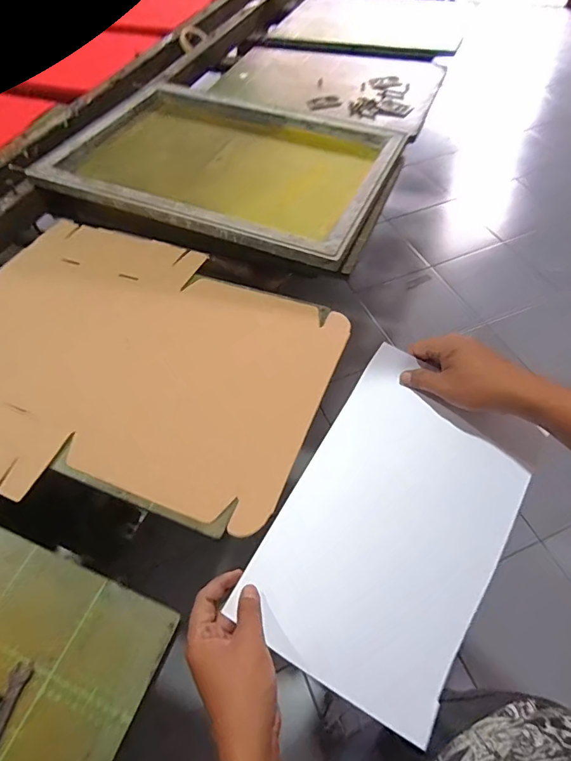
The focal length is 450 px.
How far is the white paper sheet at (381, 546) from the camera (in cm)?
44.6
